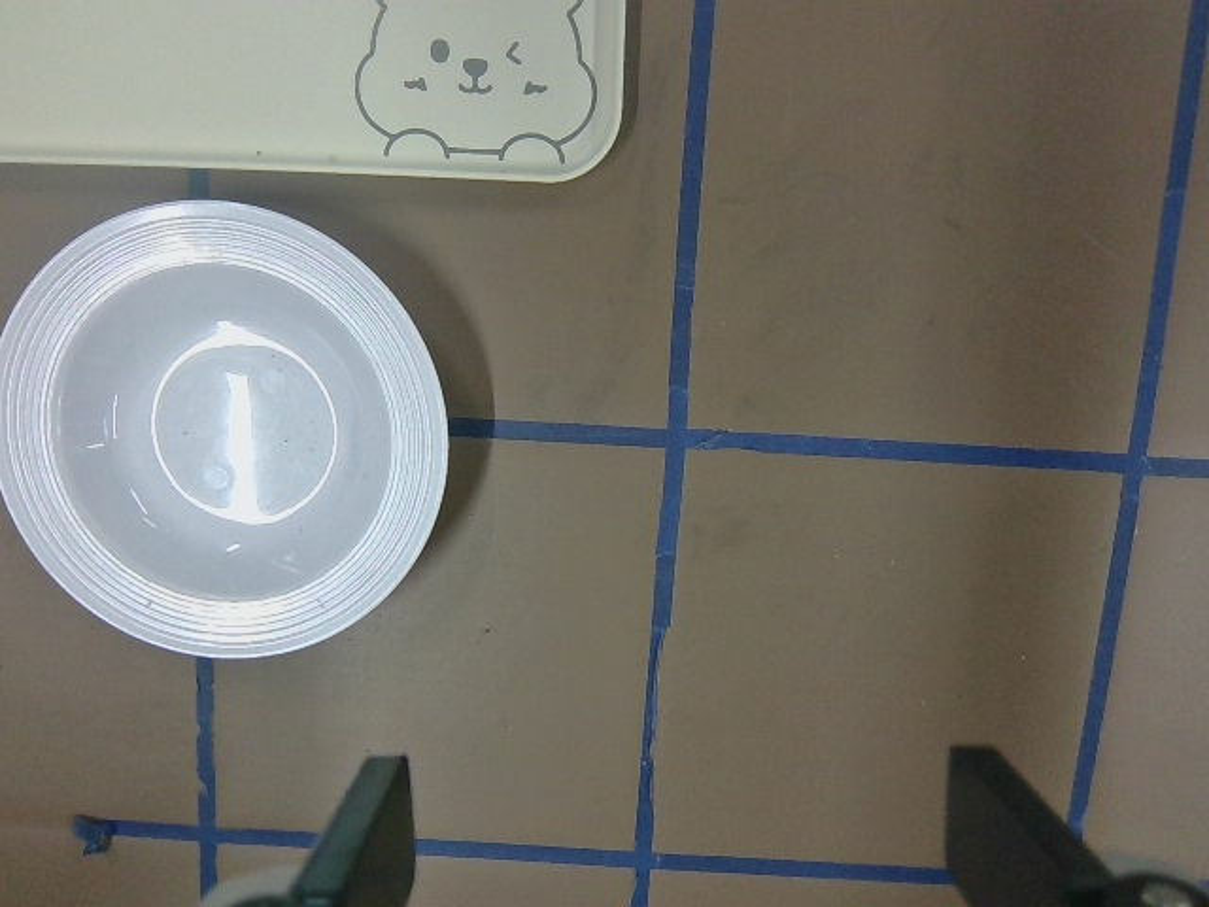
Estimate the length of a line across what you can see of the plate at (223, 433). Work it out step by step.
Real size ~ 22.1 cm
Opposite edges: (223, 203), (223, 656)
Size in the image = 656 - 203 = 453 px
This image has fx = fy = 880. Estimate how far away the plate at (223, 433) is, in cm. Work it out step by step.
Distance = focal length * real size / size in the image = 880 * 22.1 / 453 = 42.9 cm
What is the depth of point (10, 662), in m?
0.48
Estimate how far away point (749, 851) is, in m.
0.49
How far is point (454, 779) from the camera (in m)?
0.48
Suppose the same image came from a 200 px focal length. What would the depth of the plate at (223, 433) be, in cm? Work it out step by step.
Distance = focal length * real size / size in the image = 200 * 22.1 / 453 = 9.8 cm
